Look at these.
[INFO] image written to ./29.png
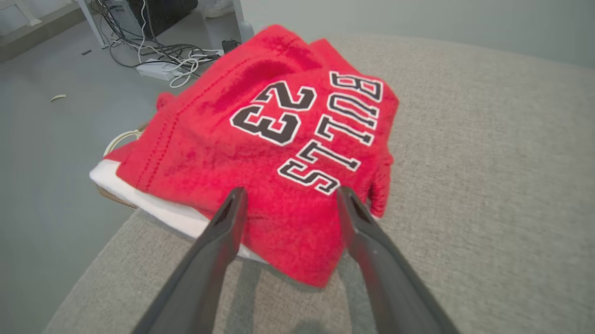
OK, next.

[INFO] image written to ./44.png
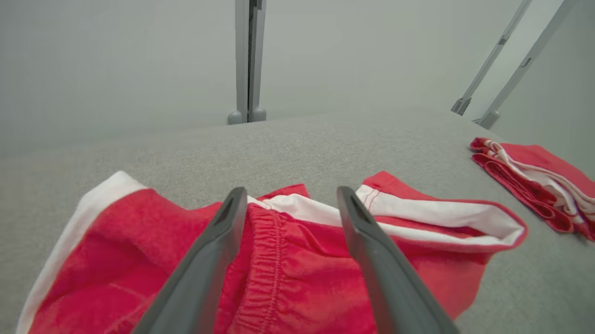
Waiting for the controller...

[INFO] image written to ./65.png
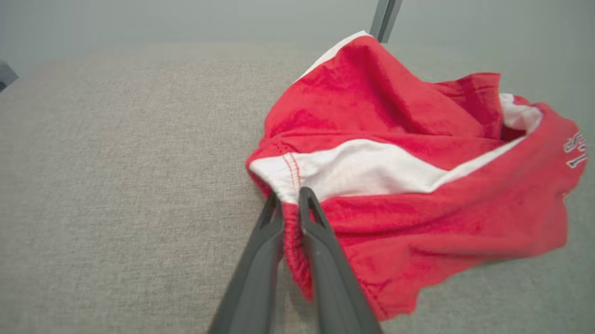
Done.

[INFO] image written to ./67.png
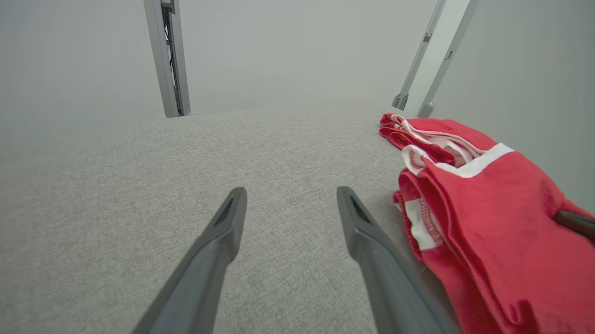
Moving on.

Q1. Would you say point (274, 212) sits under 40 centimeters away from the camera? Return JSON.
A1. {"result": true}

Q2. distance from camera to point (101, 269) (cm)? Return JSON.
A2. {"result_cm": 13.0}

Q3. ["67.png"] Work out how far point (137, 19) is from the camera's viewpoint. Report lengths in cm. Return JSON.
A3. {"result_cm": 42.1}

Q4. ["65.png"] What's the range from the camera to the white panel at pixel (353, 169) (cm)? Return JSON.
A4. {"result_cm": 14.4}

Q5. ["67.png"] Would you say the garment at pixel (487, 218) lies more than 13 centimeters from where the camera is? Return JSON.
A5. {"result": true}

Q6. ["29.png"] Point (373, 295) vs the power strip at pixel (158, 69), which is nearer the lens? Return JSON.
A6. {"result": "point (373, 295)"}

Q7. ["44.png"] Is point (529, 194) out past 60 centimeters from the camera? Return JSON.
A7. {"result": false}

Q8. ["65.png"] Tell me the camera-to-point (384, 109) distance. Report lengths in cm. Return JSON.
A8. {"result_cm": 19.5}

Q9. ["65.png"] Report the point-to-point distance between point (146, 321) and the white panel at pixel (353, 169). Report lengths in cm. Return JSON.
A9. {"result_cm": 14.0}

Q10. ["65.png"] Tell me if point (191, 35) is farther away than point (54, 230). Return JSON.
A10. {"result": true}

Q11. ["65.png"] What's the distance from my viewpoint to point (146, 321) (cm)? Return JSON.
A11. {"result_cm": 11.5}

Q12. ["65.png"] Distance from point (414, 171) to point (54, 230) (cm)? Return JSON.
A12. {"result_cm": 23.2}

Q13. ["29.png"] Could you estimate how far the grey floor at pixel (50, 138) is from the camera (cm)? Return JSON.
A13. {"result_cm": 82.6}

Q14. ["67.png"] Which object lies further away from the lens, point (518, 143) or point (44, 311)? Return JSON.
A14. {"result": "point (518, 143)"}

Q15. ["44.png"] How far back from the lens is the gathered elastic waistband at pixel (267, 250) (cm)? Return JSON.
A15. {"result_cm": 12.6}

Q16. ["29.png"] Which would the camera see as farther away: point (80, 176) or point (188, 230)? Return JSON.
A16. {"result": "point (80, 176)"}

